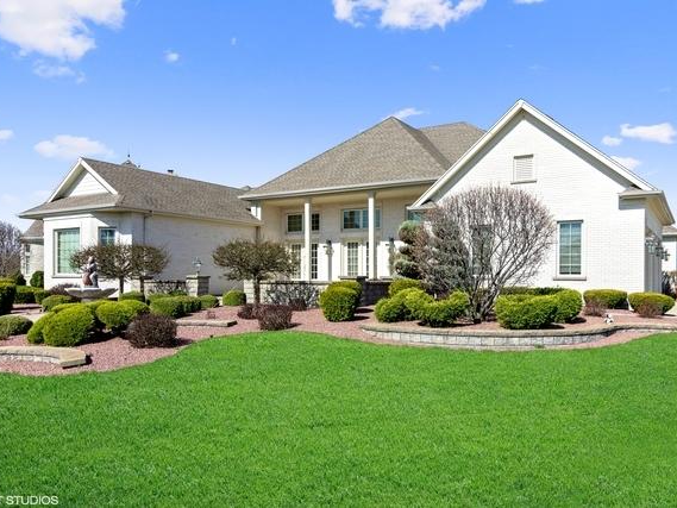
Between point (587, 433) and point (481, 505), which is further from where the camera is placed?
point (587, 433)

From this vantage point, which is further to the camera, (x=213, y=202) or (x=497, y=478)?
(x=213, y=202)

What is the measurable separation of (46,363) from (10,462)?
5.43 meters

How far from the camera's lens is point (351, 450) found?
5405 millimetres

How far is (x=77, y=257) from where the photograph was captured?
65.8 feet

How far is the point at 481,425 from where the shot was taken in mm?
6206

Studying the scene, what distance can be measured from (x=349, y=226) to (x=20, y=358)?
1748 cm

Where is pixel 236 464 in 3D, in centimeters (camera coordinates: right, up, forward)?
(-98, -202, 507)

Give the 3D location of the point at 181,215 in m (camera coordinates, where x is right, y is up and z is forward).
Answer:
(-7.20, 1.75, 24.29)

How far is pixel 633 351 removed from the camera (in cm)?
1049

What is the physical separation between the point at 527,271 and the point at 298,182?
525 inches

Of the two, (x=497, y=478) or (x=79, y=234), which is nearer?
(x=497, y=478)

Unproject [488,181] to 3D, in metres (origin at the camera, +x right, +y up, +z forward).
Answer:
(5.39, 2.61, 18.91)

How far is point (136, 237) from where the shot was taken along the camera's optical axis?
2293 cm

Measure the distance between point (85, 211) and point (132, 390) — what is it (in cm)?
1791

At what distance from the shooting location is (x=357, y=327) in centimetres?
1321

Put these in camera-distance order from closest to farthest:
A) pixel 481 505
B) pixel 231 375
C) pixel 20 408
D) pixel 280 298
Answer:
pixel 481 505 → pixel 20 408 → pixel 231 375 → pixel 280 298

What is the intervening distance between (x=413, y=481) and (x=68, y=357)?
7.73 metres

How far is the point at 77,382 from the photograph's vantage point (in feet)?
28.1

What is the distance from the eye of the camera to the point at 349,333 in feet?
41.1

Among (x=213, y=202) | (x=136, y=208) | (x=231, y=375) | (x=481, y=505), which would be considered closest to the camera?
(x=481, y=505)

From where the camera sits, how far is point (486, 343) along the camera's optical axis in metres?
11.1

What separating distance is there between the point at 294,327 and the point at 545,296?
20.1 ft
